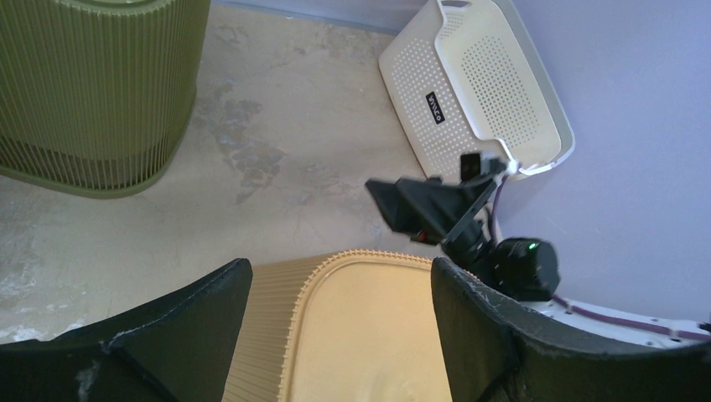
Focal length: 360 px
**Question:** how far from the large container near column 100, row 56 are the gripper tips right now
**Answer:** 21.9 cm

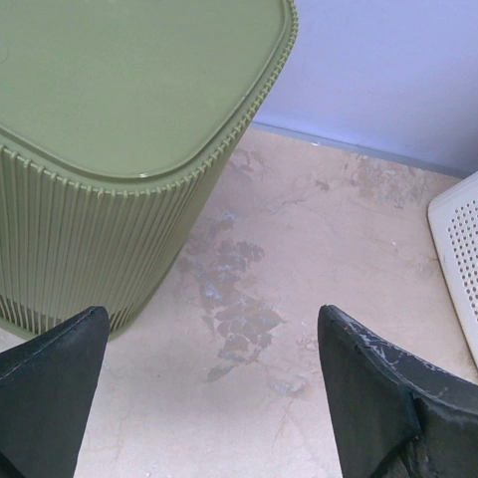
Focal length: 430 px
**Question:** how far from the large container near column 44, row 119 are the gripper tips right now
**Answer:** 10.2 cm

